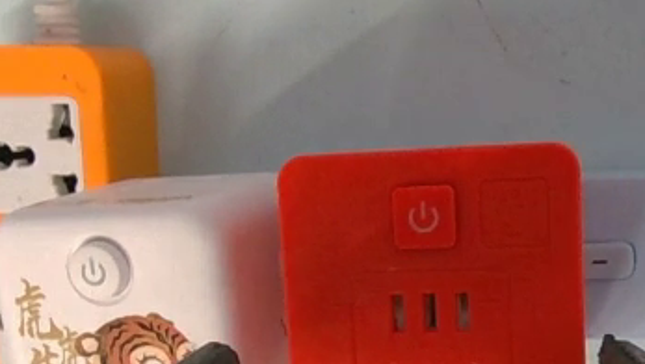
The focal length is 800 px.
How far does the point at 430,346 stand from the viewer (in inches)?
5.98

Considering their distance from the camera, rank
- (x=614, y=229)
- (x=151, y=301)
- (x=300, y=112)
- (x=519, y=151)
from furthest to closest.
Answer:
(x=300, y=112), (x=614, y=229), (x=151, y=301), (x=519, y=151)

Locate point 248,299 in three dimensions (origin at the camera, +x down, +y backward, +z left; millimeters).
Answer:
(26, -177, 16)

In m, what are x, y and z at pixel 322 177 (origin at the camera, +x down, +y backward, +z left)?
(-0.001, -0.157, 0.000)

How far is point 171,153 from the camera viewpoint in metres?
0.263

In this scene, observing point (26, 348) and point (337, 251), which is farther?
point (26, 348)

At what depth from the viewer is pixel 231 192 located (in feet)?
0.623

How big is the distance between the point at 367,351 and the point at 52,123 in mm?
128

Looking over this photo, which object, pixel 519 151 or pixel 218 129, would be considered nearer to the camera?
pixel 519 151

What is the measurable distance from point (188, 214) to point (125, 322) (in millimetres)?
28

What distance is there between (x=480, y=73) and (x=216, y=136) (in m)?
0.084

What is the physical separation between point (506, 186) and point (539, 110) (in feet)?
0.292

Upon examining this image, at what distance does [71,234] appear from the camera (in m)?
0.177

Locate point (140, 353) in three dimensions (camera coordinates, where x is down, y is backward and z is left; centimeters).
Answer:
(3.7, -17.6, 3.9)

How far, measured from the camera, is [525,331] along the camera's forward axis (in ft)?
0.482

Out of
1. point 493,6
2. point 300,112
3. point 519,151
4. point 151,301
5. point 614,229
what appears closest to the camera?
point 519,151

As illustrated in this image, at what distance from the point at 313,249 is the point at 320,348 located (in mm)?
20

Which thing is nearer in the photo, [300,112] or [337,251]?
[337,251]

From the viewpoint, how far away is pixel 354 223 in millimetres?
156

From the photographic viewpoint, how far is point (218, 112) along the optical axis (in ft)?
0.841

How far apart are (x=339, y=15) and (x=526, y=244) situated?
118mm

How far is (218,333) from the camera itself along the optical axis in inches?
6.72

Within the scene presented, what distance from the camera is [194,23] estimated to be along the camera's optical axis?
255mm
